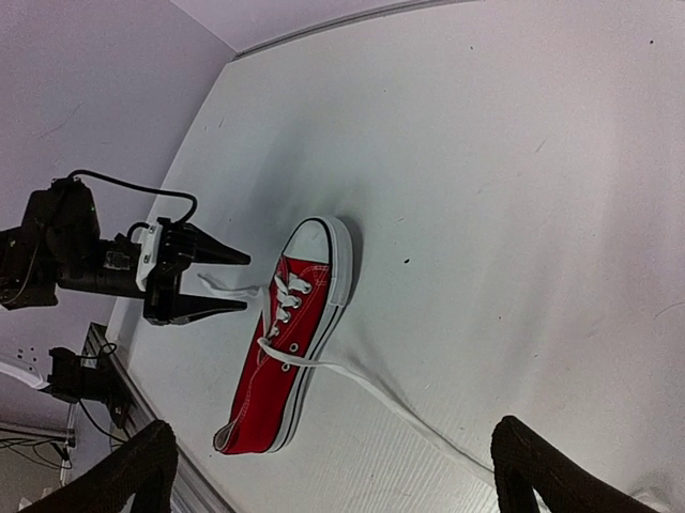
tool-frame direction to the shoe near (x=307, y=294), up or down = down
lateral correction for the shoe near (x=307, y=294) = left
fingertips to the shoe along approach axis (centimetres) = 22
